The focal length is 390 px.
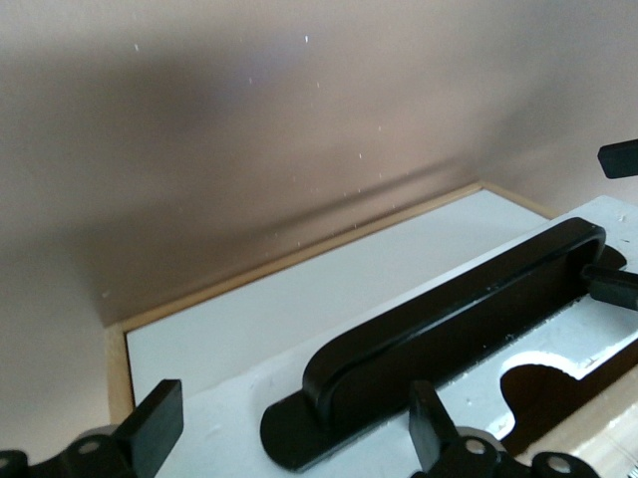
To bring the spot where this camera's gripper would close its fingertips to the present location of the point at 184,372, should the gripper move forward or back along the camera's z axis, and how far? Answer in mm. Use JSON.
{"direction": "forward", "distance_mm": 70}

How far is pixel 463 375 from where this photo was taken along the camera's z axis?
0.180 metres

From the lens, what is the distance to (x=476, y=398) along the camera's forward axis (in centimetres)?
17.1

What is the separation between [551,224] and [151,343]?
10.55 inches

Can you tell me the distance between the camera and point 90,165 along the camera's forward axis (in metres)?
0.207

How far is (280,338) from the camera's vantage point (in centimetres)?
25.3

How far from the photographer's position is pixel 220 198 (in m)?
0.253

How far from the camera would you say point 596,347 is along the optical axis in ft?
0.620

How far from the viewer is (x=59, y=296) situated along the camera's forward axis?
0.233 meters

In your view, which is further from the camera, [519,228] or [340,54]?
[519,228]

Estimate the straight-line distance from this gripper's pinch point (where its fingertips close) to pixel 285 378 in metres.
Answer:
0.015

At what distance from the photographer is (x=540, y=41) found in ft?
1.062

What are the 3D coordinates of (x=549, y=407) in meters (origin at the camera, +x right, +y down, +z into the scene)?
(0.115, 0.083, 0.194)

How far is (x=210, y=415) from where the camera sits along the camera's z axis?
16.7 cm

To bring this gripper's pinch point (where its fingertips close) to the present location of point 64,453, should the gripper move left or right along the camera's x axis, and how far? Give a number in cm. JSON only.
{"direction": "left", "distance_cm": 5.8}

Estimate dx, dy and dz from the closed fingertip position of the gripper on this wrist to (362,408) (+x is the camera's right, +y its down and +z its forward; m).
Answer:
(0.027, 0.006, -0.006)

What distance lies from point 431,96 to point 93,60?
0.739 ft

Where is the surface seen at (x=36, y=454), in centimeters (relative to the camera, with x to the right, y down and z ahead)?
(-20.8, 15.4, 27.9)

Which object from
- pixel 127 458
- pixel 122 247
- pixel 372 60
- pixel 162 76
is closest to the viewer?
pixel 127 458

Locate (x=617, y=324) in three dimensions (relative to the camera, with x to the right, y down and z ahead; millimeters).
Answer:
(151, 41, 196)

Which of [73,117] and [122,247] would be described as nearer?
[73,117]

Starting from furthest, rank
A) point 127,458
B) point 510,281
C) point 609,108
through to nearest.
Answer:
point 609,108, point 510,281, point 127,458

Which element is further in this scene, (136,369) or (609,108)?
(609,108)

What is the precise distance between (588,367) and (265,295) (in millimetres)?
198

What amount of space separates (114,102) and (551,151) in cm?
41.3

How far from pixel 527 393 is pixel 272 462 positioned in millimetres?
129
